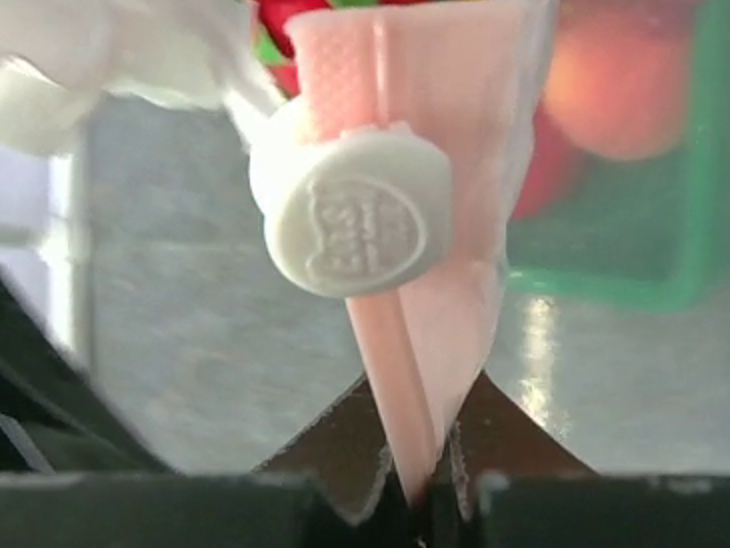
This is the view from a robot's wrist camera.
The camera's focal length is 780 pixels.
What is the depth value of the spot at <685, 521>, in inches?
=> 1.3 in
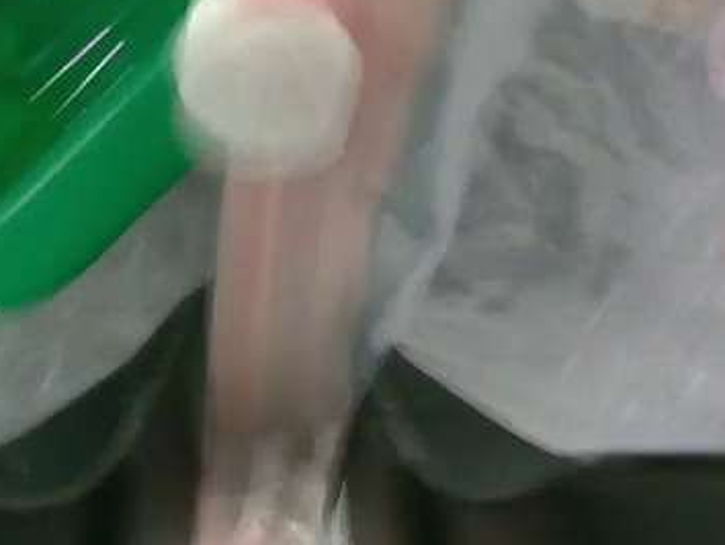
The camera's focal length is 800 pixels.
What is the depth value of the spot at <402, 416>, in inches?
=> 3.6 in
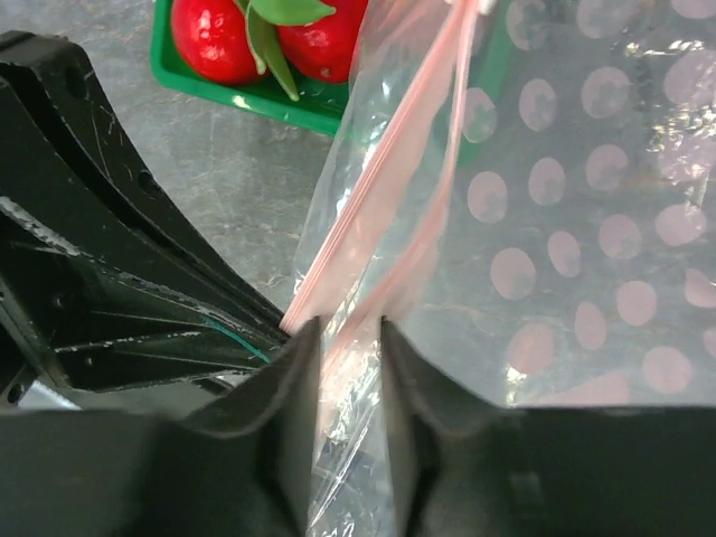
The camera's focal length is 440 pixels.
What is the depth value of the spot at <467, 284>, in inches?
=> 12.6 in
